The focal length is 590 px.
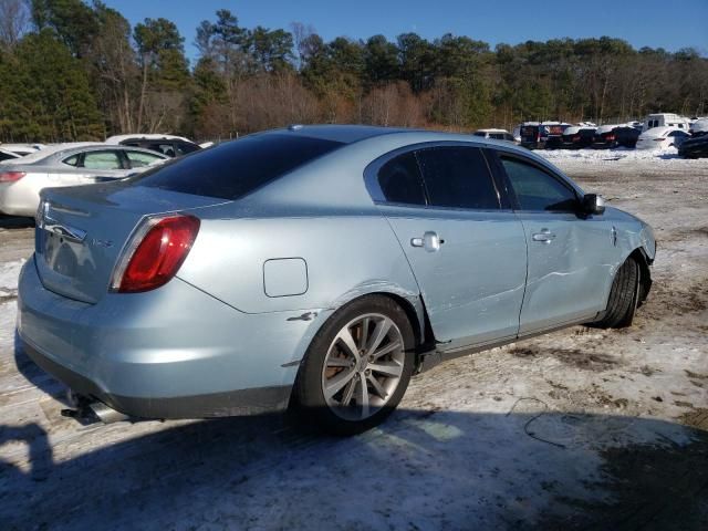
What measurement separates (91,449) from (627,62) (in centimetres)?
8550

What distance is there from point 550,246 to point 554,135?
1457 inches

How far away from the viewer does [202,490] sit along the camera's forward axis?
256 cm

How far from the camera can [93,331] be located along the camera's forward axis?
7.85 ft

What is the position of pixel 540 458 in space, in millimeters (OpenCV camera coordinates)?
(891, 923, 2832)

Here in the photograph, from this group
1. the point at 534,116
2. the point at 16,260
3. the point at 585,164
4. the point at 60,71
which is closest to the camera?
the point at 16,260

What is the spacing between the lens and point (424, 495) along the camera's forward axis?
2537 mm

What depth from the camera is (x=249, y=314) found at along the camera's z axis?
8.20 feet

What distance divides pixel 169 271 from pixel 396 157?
1425 mm

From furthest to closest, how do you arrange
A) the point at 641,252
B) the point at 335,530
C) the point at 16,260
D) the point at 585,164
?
the point at 585,164 > the point at 16,260 > the point at 641,252 > the point at 335,530

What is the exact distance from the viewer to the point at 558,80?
78000 millimetres

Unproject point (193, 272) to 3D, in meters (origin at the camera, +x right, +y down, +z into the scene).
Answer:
(-0.65, 0.03, 2.38)

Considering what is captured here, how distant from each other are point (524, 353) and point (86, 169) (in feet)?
25.3

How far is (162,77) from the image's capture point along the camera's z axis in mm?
61562

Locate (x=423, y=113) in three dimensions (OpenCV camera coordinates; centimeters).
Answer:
(608, -1338, 5209)

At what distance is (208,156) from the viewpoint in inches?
136

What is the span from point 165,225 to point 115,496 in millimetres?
1168

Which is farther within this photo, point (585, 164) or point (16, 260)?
point (585, 164)

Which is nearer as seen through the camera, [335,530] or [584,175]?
[335,530]

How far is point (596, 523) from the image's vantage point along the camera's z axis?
2385 millimetres

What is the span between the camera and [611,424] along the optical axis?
318 cm

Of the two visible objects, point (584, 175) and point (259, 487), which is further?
point (584, 175)

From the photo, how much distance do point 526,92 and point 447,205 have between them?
68.8 metres
